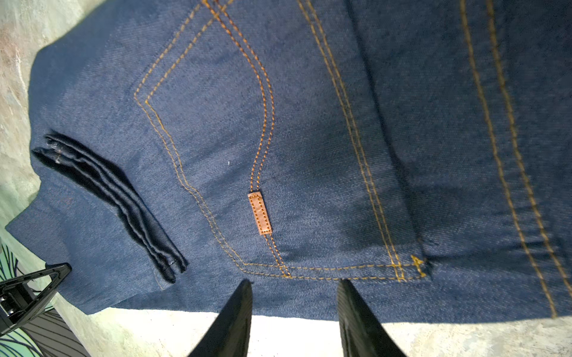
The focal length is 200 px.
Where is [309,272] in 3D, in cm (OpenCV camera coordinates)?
(1.1, 5.9, 13.1)

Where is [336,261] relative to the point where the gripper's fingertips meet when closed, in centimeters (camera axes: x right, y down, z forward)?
(2.7, -0.2, 2.6)

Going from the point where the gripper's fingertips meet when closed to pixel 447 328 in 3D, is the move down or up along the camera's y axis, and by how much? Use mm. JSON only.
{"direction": "down", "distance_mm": 44}

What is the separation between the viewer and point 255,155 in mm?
121

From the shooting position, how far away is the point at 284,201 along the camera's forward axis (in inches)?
4.87

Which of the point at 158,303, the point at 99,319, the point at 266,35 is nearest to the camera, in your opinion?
the point at 266,35

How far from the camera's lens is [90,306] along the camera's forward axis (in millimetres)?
351

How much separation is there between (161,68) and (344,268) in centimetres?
15.0

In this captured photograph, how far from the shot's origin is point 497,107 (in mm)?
77

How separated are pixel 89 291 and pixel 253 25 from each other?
18.20 inches

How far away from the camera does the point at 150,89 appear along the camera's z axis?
12.1 centimetres

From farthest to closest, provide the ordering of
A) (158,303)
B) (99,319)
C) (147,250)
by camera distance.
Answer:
(99,319) → (158,303) → (147,250)

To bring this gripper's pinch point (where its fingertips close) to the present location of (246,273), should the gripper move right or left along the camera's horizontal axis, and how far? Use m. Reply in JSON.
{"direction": "left", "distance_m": 0.035}

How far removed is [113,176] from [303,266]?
179 mm

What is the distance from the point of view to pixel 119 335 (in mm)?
393

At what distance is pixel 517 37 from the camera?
70mm

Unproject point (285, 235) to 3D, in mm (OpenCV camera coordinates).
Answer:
(-5, 36, 131)

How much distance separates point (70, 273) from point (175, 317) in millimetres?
216

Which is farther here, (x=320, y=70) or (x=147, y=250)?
(x=147, y=250)

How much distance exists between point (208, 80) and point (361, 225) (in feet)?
0.36

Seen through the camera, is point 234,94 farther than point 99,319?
No

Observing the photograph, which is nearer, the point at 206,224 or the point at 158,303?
the point at 206,224

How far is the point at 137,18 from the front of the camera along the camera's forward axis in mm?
101

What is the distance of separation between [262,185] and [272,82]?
0.06 metres

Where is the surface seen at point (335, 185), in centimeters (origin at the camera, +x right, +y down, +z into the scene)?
(2.3, 0.5, 10.8)

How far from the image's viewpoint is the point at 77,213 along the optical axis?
0.792 ft

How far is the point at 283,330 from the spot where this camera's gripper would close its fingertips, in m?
0.14
